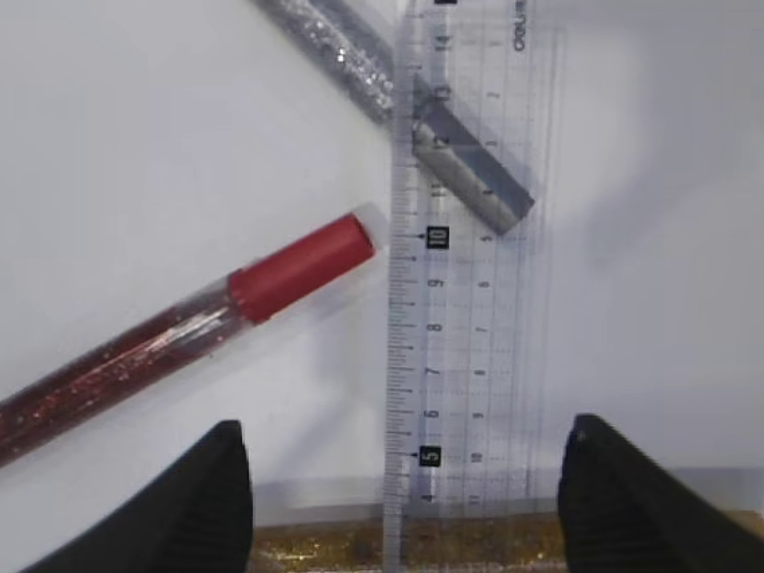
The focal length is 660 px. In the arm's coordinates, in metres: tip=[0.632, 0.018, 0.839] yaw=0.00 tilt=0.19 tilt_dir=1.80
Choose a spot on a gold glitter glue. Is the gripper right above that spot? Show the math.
Gold glitter glue: at (472, 542)
Going straight down, the gripper lands at: (405, 375)
Error right in the image ≈ 0.016 m
Error up in the image ≈ -0.041 m
Image right, in the arm's axes = (cos(yaw), sin(yaw)) = (cos(0.00), sin(0.00)) = (1.000, 0.000)
Image up, in the arm's axes = (-sin(yaw), cos(yaw)) = (0.000, 1.000)
Move = error right * image right + error up * image up = 0.016 * (1.000, 0.000) + (-0.041) * (0.000, 1.000) = (0.016, -0.041) m
New position = tip + move = (0.632, 0.018) + (0.016, -0.041) = (0.648, -0.023) m
Length of the move = sqrt(0.016^2 + (-0.041)^2) = 0.044 m
Lined up (within 0.02 m)? 0.044 >= 0.02, so no
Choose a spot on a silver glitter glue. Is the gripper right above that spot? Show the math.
Silver glitter glue: at (379, 94)
Going straight down, the gripper lands at: (405, 375)
Error right in the image ≈ -0.006 m
Error up in the image ≈ 0.062 m
Image right, in the arm's axes = (cos(yaw), sin(yaw)) = (cos(0.00), sin(0.00)) = (1.000, 0.000)
Image up, in the arm's axes = (-sin(yaw), cos(yaw)) = (0.000, 1.000)
Move = error right * image right + error up * image up = -0.006 * (1.000, 0.000) + 0.062 * (0.000, 1.000) = (-0.006, 0.062) m
New position = tip + move = (0.632, 0.018) + (-0.006, 0.062) = (0.626, 0.080) m
Length of the move = sqrt((-0.006)^2 + 0.062^2) = 0.062 m
Lined up (within 0.02 m)? 0.062 >= 0.02, so no
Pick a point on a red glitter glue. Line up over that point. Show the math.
Red glitter glue: at (164, 343)
Going straight down, the gripper lands at: (405, 375)
Error right in the image ≈ -0.056 m
Error up in the image ≈ 0.006 m
Image right, in the arm's axes = (cos(yaw), sin(yaw)) = (cos(0.00), sin(0.00)) = (1.000, 0.000)
Image up, in the arm's axes = (-sin(yaw), cos(yaw)) = (0.000, 1.000)
Move = error right * image right + error up * image up = -0.056 * (1.000, 0.000) + 0.006 * (0.000, 1.000) = (-0.056, 0.006) m
New position = tip + move = (0.632, 0.018) + (-0.056, 0.006) = (0.576, 0.024) m
Length of the move = sqrt((-0.056)^2 + 0.006^2) = 0.056 m
Lined up already (within 0.02 m)? 0.056 >= 0.02, so no
